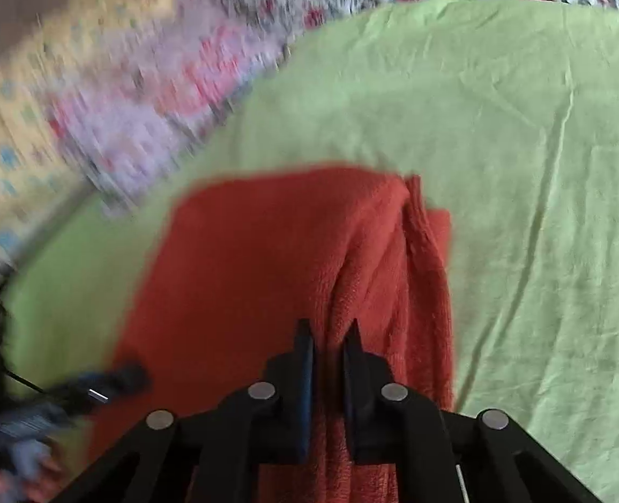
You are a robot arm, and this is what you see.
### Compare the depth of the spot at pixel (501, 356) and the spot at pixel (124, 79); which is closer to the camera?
the spot at pixel (501, 356)

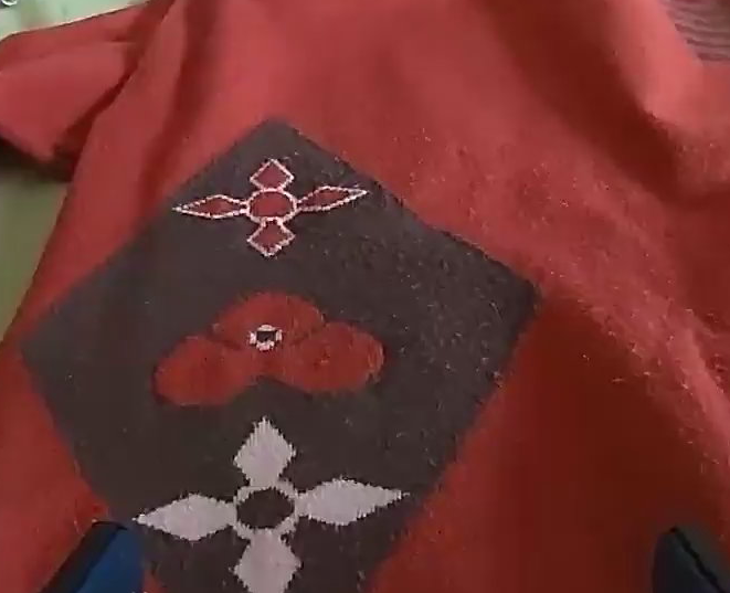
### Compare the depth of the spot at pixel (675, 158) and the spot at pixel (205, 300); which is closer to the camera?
the spot at pixel (205, 300)

